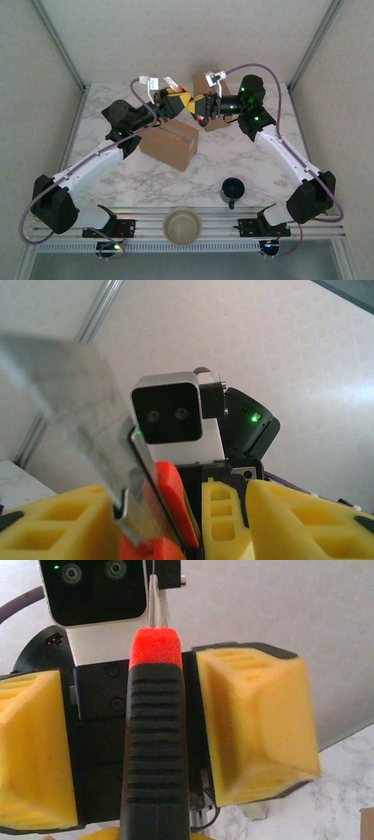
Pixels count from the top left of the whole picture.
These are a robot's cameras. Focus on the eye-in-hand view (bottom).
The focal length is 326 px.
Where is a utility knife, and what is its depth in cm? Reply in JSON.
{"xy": [151, 769], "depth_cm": 6.0}
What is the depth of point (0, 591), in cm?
63.2
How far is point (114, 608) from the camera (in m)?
0.142
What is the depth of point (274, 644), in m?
0.655
